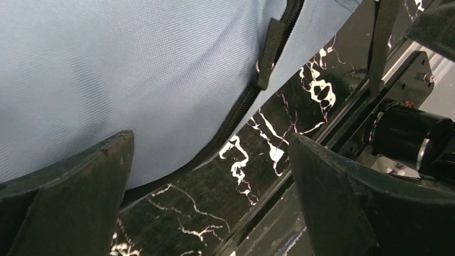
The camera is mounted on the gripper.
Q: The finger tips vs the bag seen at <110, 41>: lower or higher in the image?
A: lower
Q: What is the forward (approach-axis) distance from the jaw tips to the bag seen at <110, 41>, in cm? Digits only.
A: 3.2
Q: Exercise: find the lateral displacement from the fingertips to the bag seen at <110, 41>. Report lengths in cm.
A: 5.0 to the left
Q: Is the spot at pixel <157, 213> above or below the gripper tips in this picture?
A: below
